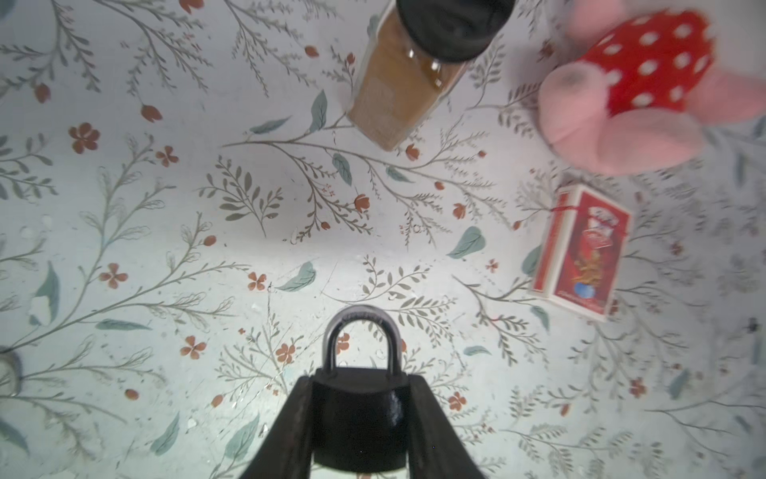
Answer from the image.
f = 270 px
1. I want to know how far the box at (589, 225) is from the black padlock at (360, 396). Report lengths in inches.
approx 8.9 in
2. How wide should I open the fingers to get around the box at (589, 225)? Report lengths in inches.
About 2.4 in, judging by the image.
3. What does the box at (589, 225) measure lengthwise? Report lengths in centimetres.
Roughly 9.0 cm.
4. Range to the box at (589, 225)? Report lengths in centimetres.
That's 20.9 cm.
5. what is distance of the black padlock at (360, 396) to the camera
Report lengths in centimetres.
Around 8.1 cm.
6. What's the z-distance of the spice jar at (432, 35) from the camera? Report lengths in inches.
The spice jar at (432, 35) sits about 3.9 in away.
